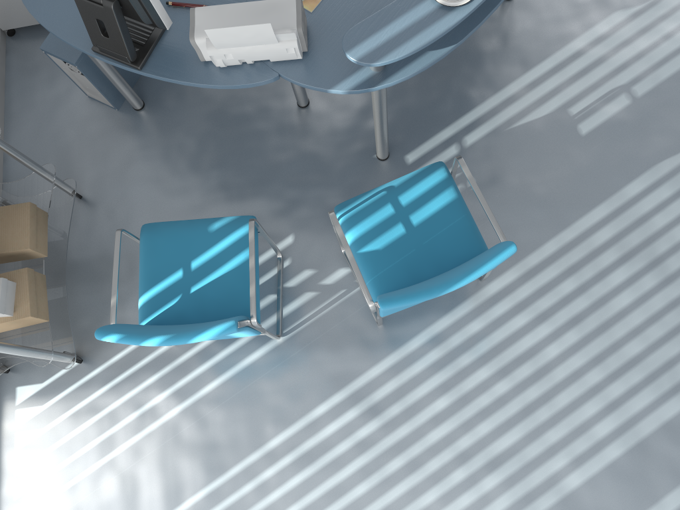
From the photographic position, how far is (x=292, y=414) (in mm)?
2528

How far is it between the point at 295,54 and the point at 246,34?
0.68 ft

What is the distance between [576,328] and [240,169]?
1.69 metres

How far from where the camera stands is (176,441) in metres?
2.55

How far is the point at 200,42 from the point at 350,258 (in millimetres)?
903

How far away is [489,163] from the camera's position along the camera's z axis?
2.73 m

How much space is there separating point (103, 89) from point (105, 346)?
122 centimetres

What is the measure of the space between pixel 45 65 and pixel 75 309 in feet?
4.40

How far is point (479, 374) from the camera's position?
2.50 meters

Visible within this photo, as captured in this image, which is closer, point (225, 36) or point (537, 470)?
point (225, 36)

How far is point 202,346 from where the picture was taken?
2.64m

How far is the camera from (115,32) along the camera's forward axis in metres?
2.02

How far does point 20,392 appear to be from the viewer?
2.67 meters

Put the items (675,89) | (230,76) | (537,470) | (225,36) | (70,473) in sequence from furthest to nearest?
(675,89), (70,473), (537,470), (230,76), (225,36)

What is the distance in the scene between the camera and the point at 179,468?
2.52m

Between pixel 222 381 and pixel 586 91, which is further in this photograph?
pixel 586 91

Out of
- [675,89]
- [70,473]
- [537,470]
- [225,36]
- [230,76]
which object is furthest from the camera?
[675,89]

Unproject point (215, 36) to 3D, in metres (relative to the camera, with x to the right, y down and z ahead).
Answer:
(-0.40, -0.70, 1.89)

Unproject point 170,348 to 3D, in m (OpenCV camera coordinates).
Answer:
(-0.76, 0.42, 2.65)

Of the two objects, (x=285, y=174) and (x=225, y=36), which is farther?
(x=285, y=174)

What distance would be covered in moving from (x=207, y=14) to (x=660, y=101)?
2.07m

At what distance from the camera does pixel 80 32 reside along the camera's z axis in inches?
87.4

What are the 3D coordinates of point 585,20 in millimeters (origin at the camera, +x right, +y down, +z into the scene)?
(1197, -1142, 2872)
